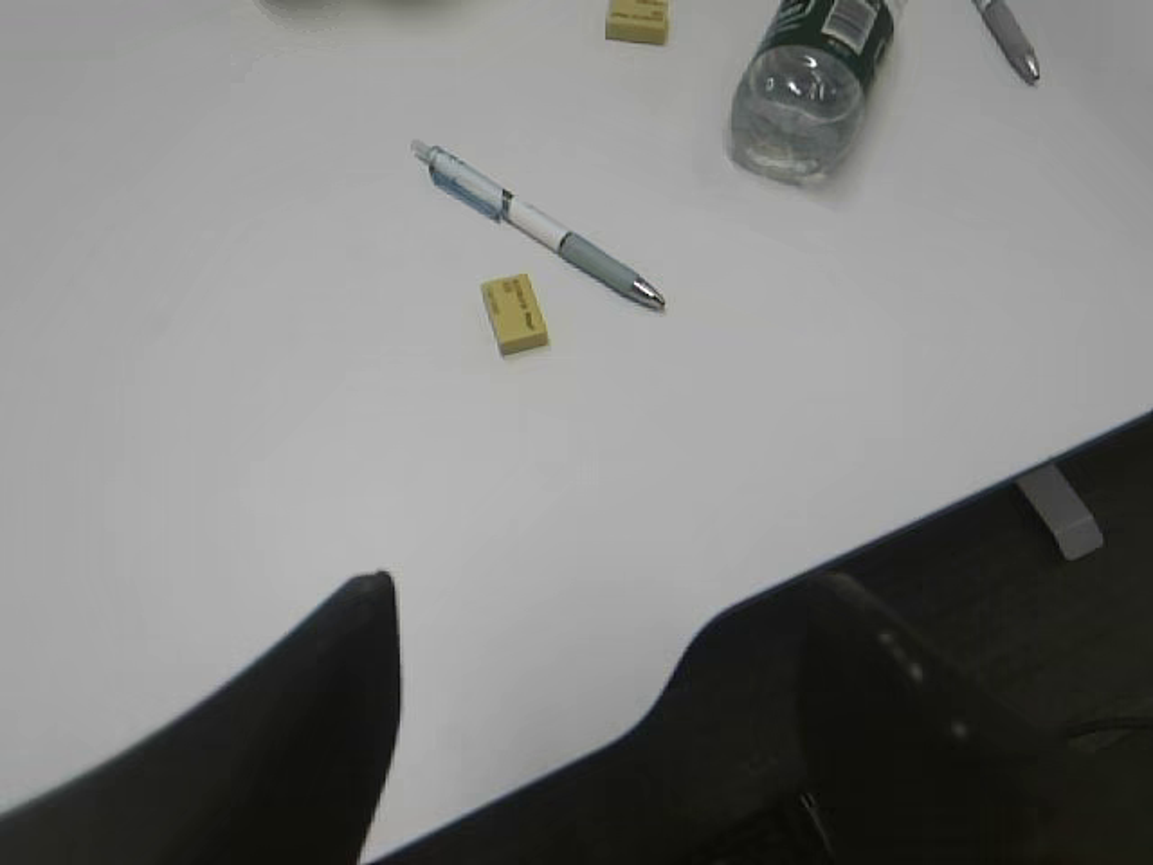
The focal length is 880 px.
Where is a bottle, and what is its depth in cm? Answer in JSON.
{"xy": [798, 103], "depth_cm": 39.6}
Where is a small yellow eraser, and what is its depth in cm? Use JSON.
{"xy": [510, 301], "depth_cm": 38.2}
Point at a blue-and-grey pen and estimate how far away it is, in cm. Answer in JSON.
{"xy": [454, 175], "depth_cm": 41.8}
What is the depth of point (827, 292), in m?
0.40
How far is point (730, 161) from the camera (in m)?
0.44
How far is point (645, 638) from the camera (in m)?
0.33
